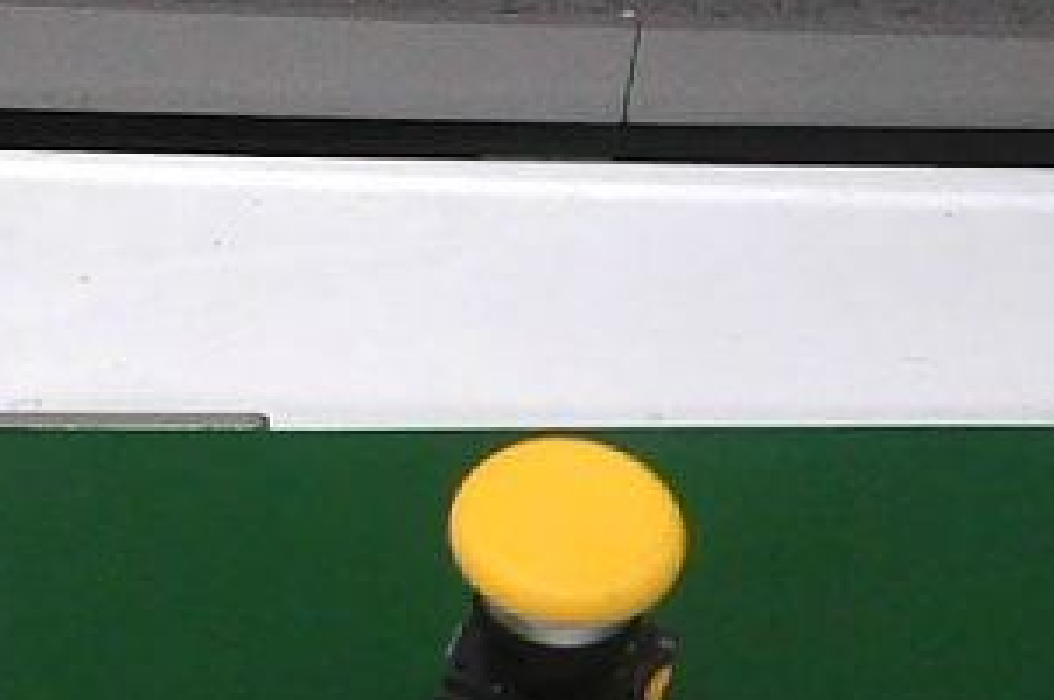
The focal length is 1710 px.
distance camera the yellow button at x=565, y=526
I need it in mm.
Approximately 275mm.
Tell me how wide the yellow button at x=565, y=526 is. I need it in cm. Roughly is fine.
Approximately 4cm.
